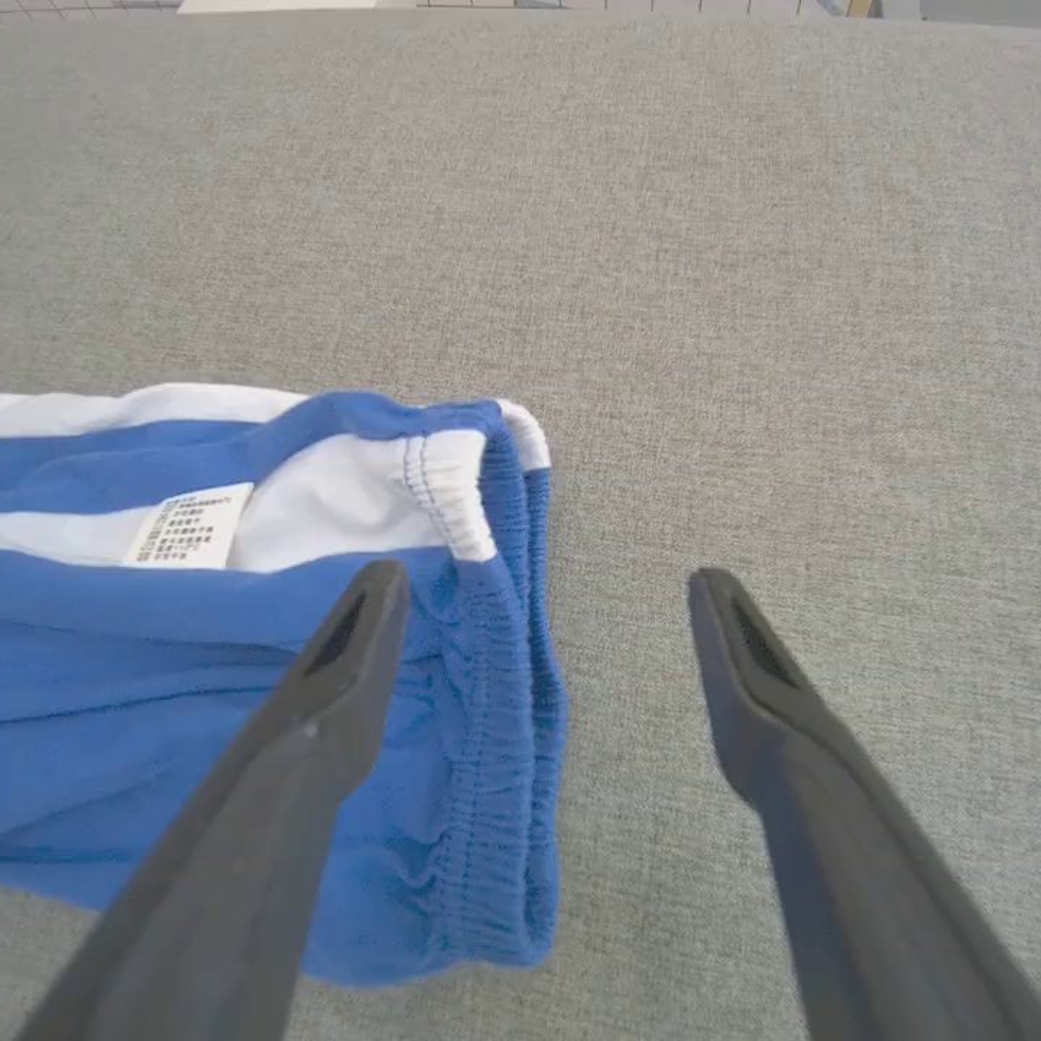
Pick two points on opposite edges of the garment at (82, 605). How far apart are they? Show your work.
Physical span ≈ 13.4 cm
Edges: (67, 899), (94, 398)
Apparent span = √((94 − 67)² + (899 − 398)²) = 502 px
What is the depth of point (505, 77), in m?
0.28
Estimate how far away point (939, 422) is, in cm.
19.5
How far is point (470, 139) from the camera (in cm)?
26.2
